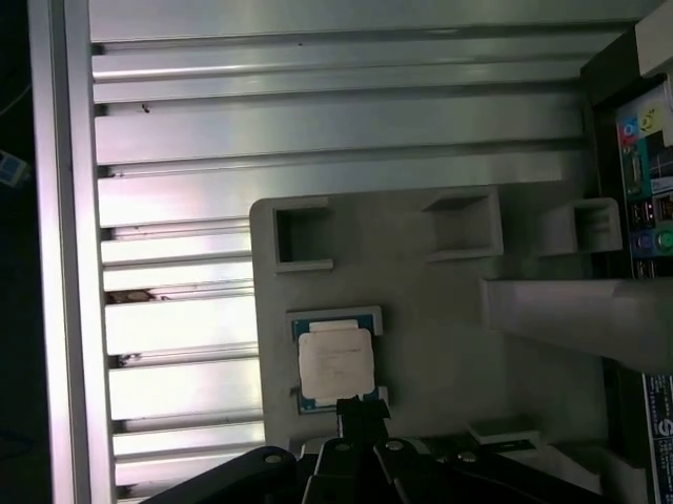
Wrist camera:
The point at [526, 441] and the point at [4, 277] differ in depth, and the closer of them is the point at [526, 441].
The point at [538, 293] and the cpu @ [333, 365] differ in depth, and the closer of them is the point at [538, 293].
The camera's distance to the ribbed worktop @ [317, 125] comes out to 269 mm.
